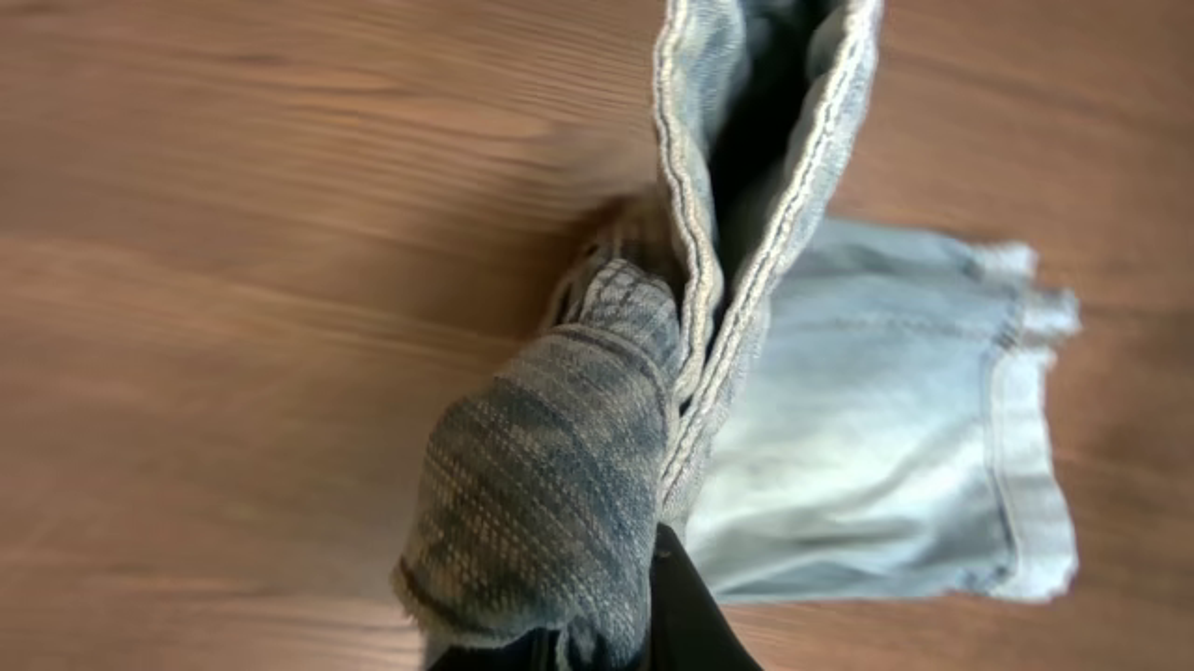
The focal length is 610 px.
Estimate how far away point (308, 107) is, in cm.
32.5
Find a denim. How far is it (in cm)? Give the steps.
Pixel: (881, 496)
Opposite edges: (881, 596), (883, 227)
Span in pixels = √((883 − 881)² + (596 − 227)²) = 369 px
Actual span ≈ 22.0 cm
Depth = focal length × actual span / span in pixels = 610 × 22.0 / 369 = 36.4 cm
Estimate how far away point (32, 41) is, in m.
0.310
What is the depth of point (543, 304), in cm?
34.0
